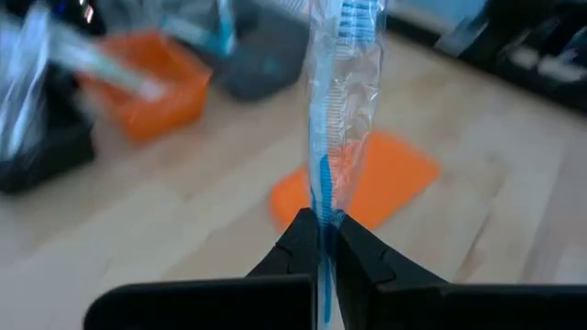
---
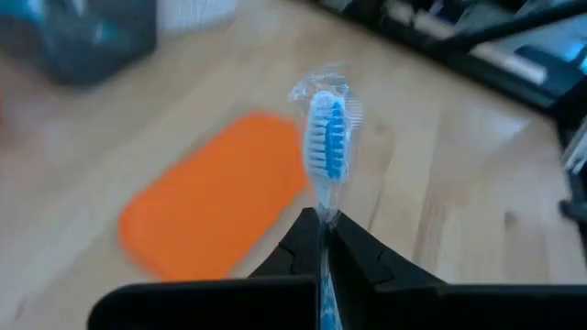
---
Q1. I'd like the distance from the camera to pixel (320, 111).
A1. 8.9 centimetres

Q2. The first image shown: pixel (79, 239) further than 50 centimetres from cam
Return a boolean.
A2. false

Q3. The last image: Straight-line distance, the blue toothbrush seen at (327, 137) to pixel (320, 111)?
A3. 0.9 centimetres

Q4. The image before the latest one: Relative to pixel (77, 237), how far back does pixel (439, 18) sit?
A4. 39.6 centimetres

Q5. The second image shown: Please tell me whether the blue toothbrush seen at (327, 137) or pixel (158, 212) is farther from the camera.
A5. pixel (158, 212)

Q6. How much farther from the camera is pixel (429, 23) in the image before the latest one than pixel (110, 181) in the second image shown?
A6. 38.0 centimetres

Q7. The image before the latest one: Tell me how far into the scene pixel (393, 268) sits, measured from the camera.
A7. 6.4 centimetres

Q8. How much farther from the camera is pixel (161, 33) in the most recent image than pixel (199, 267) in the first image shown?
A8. 12.2 centimetres

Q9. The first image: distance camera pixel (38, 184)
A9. 28.7 centimetres

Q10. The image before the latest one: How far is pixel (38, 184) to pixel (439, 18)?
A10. 76.2 centimetres

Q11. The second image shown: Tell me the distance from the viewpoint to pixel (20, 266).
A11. 19.6 centimetres

